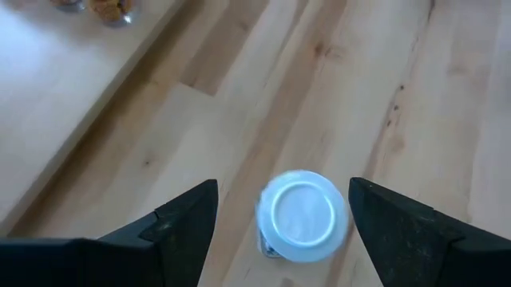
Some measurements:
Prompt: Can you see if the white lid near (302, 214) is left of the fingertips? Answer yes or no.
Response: No.

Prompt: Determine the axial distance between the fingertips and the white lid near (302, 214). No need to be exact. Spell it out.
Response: One centimetre.

